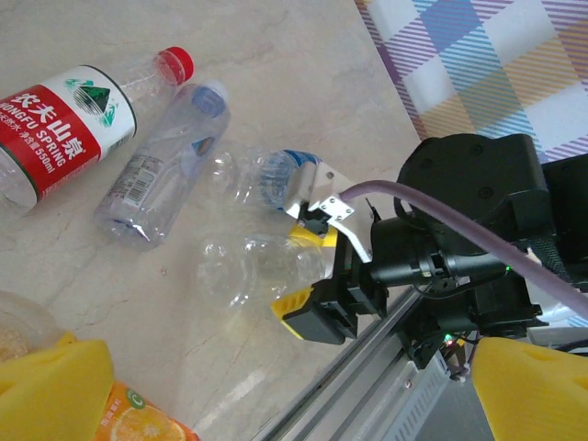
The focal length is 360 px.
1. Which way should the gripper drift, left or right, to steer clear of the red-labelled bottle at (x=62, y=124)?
Right.
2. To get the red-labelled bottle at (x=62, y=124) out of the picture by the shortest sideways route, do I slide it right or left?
Left.
